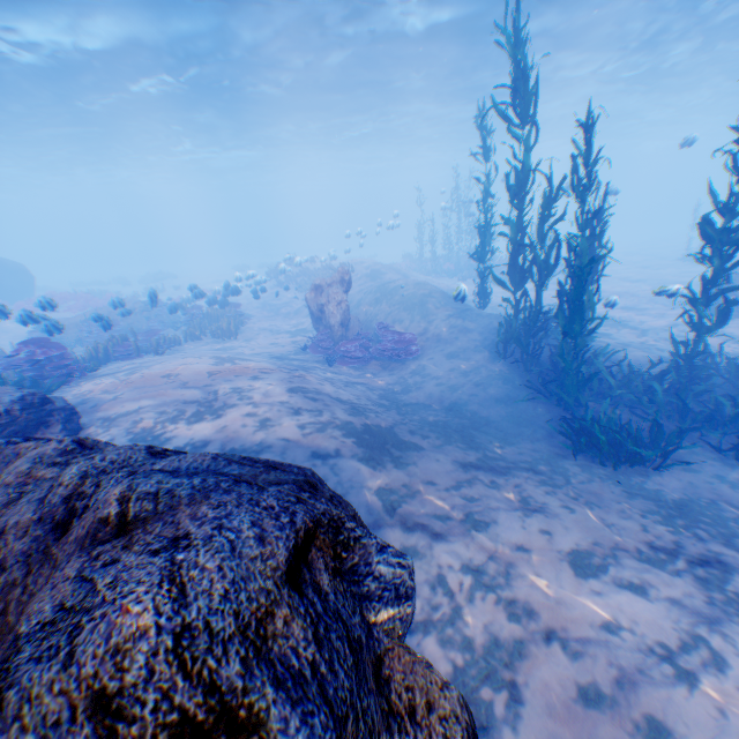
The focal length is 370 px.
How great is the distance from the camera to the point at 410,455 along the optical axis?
18.8ft

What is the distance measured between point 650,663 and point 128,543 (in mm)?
4015

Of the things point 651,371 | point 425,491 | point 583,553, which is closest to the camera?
point 583,553

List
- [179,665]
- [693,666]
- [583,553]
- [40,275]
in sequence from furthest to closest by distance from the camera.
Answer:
1. [40,275]
2. [583,553]
3. [693,666]
4. [179,665]

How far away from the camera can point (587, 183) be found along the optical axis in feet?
23.7

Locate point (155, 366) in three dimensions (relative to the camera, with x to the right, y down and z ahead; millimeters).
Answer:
(-5276, -71, 9102)

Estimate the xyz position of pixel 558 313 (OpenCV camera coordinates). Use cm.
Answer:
(398, -118, 779)

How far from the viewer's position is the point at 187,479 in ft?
4.25

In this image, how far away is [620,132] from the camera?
46125mm

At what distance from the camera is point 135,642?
771 mm

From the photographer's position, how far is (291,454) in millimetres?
5188

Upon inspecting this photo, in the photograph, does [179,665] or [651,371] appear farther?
[651,371]

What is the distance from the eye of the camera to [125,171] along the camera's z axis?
47.4 m

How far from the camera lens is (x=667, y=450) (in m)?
6.56

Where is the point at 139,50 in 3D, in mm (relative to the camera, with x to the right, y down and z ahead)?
(-10842, -15027, 17391)

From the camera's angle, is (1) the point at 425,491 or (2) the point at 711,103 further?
(2) the point at 711,103

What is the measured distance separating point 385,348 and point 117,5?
16583 millimetres

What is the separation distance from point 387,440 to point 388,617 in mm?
4804

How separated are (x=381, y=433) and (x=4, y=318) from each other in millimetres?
11451

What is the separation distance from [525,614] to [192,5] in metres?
21.3

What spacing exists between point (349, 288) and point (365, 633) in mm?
12953

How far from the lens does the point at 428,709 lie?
1.16 metres

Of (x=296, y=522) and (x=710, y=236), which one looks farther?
(x=710, y=236)
